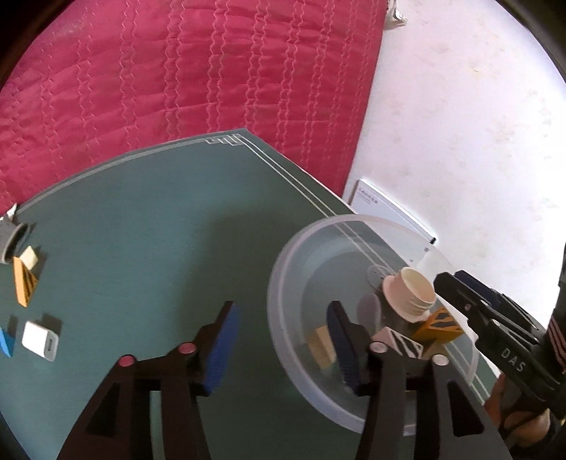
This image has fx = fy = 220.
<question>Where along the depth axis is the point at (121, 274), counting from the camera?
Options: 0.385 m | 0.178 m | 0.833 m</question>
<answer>0.178 m</answer>
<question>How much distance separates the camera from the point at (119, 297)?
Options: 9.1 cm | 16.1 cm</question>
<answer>16.1 cm</answer>
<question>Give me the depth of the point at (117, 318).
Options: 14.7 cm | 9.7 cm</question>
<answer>14.7 cm</answer>
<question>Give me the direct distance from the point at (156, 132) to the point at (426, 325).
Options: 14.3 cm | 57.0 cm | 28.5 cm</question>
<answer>57.0 cm</answer>
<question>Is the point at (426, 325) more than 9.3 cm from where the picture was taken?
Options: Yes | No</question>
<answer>Yes</answer>
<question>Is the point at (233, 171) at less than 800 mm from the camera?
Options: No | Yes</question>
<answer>Yes</answer>
